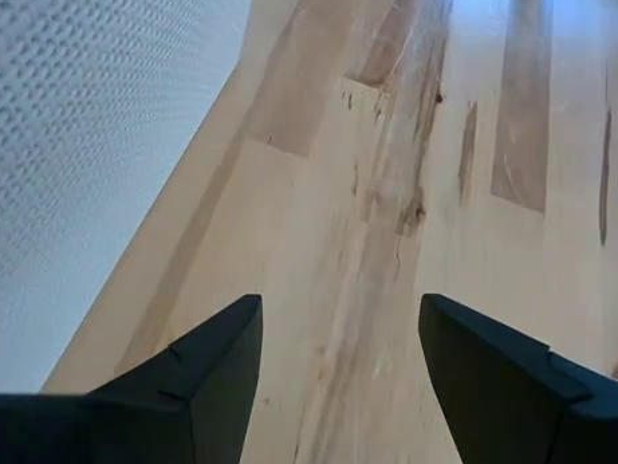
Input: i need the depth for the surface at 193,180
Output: 0.277 m
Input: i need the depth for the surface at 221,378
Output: 0.070 m
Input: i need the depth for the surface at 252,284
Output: 0.257 m
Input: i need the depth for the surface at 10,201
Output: 0.136 m
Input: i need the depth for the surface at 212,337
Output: 0.077 m
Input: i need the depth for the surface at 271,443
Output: 0.224 m
